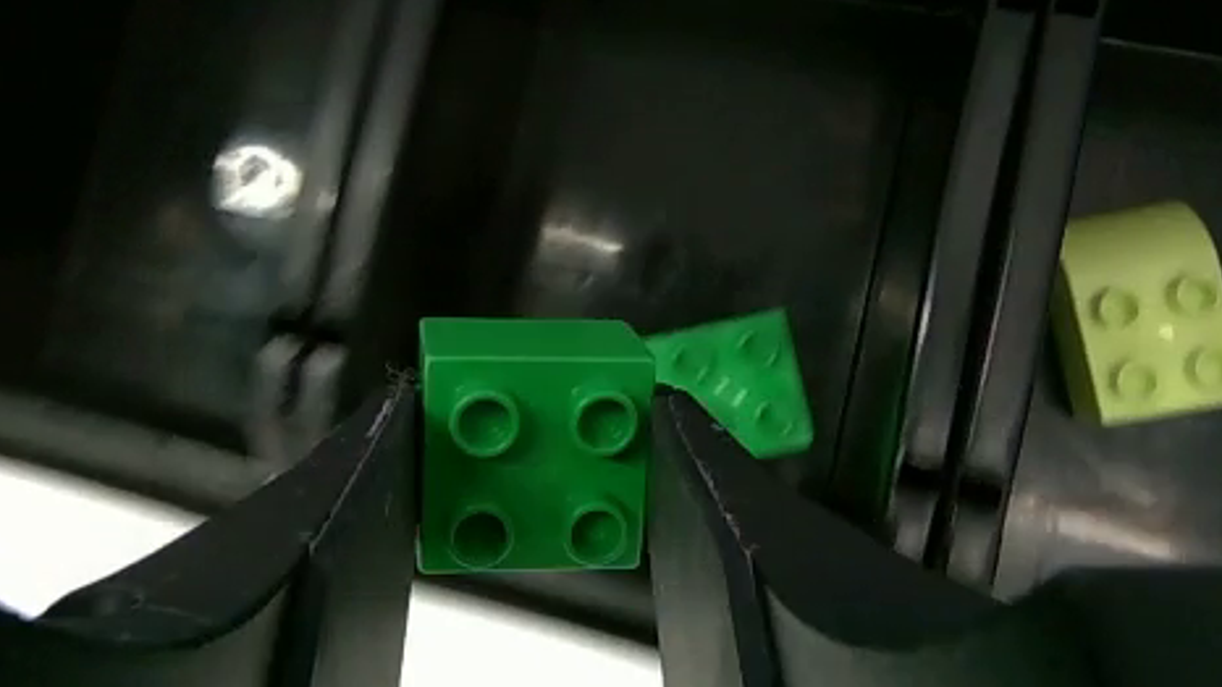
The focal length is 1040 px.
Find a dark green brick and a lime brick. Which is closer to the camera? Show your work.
Dark green brick: at (533, 441), depth ≈ 13.8 cm
Lime brick: at (1147, 315), depth ≈ 22.5 cm
Compare the depths: 13.8 < 22.5
Closer to the camera: dark green brick
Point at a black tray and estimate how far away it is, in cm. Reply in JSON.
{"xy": [436, 32], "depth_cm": 20.5}
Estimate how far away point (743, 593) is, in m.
0.077
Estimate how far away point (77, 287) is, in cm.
29.4
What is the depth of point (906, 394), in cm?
18.3
